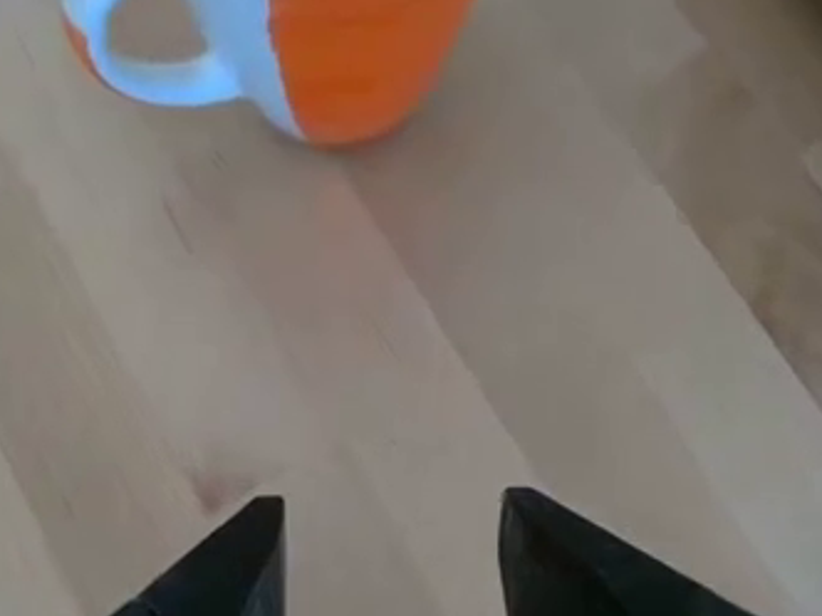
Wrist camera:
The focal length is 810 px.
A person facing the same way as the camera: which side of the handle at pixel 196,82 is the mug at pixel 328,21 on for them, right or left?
right
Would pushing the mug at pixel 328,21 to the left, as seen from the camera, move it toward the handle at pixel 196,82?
yes
